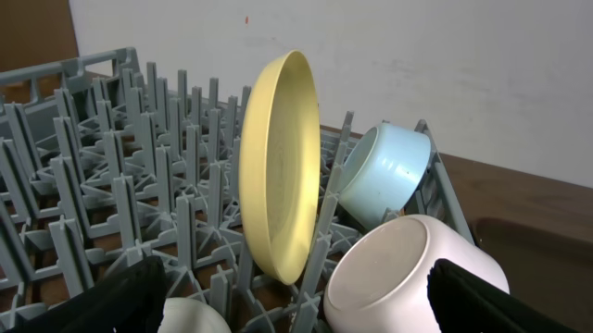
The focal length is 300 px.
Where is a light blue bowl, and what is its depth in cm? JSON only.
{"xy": [385, 163], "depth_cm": 27.9}
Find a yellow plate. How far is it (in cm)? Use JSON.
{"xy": [279, 160], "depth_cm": 26.5}
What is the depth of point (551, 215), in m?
0.476
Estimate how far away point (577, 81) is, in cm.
51.0
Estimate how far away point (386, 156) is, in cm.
28.0
